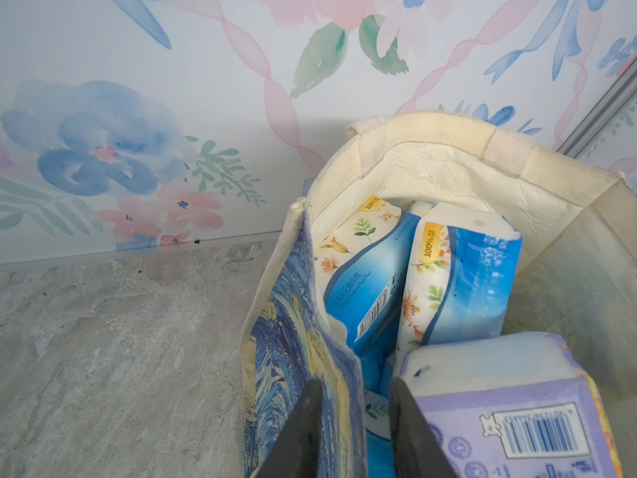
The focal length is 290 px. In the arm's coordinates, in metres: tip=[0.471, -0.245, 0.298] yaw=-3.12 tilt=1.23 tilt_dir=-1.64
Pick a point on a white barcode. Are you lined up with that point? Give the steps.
White barcode: at (364, 326)
Where the gripper would land if it went straight down: (357, 389)
Error right in the picture ≈ 0.022 m
Error up in the picture ≈ 0.055 m
Picture right, in the arm's axes = (cos(yaw), sin(yaw)) = (cos(-3.12), sin(-3.12)) = (-1.000, -0.022)
Picture up, in the arm's axes = (-sin(yaw), cos(yaw)) = (0.022, -1.000)
Move = error right * picture right + error up * picture up = 0.022 * (-1.000, -0.022) + 0.055 * (0.022, -1.000) = (-0.021, -0.055) m
Goal = tip + move = (0.471, -0.245) + (-0.021, -0.055) = (0.450, -0.300) m
Length of the move = sqrt((-0.021)^2 + (-0.055)^2) = 0.059 m
Lined up (within 0.02 m)? 0.059 >= 0.02, so no
